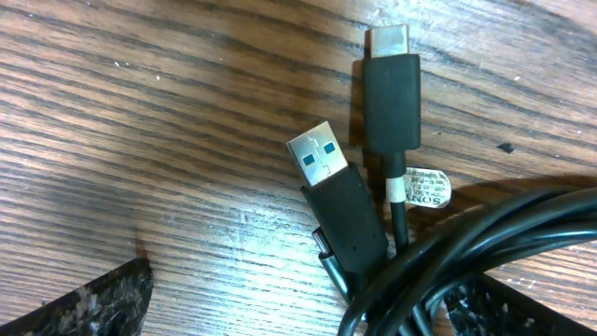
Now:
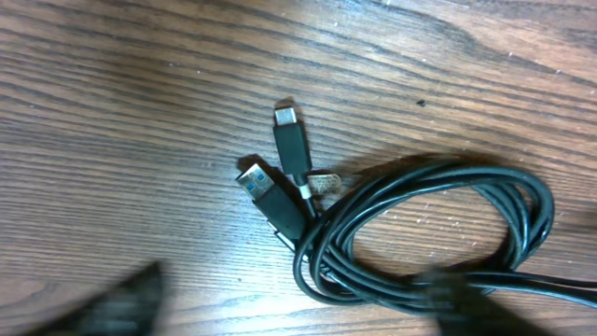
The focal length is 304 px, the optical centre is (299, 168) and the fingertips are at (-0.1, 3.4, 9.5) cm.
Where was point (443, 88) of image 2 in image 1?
[544, 125]
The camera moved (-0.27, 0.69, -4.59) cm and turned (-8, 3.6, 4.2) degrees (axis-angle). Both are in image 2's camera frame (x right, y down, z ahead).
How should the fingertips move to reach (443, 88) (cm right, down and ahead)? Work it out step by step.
In image 1: (544, 125)
Lens distortion: small
Without the rotation = (544, 125) rotated by (8, -3.6, -4.2) degrees = (516, 67)
Parallax in x = 516 - 443 = 73 px
Pixels from centre = 516 - 299 = 217 px
Depth = (focal length · move right - pixels from centre · move ahead) / parallax = (304 · (-0.27) - 217 · (-4.59)) / 73 = (-82.08 - (-996.03)) / 73 = 913.95 / 73 = 12.5 cm
Right of the camera = (x - centre x) · depth / focal length = (443 - 299) · 12.5 / 304 = 5.9 cm
Down from the camera = (y - centre y) · depth / focal length = (88 - 168) · 12.5 / 304 = -3.3 cm
Offset = (right, down, depth) - fingertips = (5.9, -3.3, 12.5) - (-0.1, 3.4, 9.5) = (6.0, -6.7, 3.0) cm
Between the fingers? no
